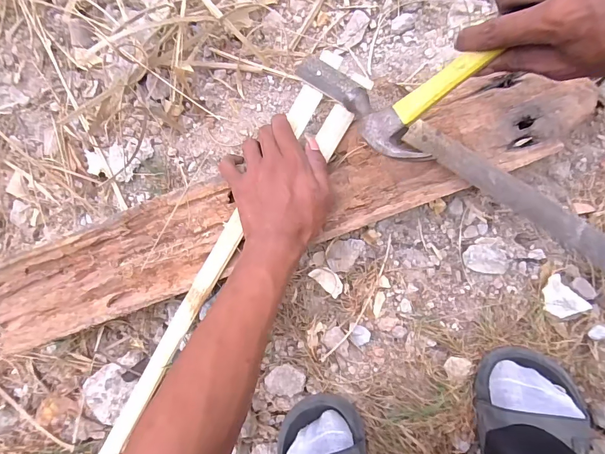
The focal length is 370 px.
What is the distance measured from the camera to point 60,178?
483mm

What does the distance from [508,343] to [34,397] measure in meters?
0.619

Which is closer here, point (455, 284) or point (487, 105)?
point (487, 105)

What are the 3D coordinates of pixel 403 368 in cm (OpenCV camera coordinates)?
(11.9, 16.8, 44.4)

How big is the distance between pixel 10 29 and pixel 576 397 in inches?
32.81

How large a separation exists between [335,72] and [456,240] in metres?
0.237

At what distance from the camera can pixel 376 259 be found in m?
0.443

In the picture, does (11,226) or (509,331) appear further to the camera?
(11,226)

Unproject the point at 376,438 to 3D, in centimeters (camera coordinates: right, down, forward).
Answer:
(8.8, 25.4, 44.7)

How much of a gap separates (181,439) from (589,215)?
462mm

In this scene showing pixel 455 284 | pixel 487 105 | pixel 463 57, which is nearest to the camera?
pixel 463 57

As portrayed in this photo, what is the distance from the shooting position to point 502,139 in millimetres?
389

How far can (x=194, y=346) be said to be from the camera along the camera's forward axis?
10.49 inches

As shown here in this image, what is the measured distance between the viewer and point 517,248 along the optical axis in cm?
42.9

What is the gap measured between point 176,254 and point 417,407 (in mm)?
328

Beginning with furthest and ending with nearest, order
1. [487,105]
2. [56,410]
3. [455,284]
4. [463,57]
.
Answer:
[56,410], [455,284], [487,105], [463,57]

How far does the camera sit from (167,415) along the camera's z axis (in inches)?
8.74

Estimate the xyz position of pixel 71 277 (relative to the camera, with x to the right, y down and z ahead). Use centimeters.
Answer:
(-27.0, 5.9, 42.1)

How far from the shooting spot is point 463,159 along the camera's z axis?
1.220ft

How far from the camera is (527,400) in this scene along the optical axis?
387 mm

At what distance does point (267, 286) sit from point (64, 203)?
1.157 ft

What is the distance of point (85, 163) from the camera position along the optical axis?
0.476 metres
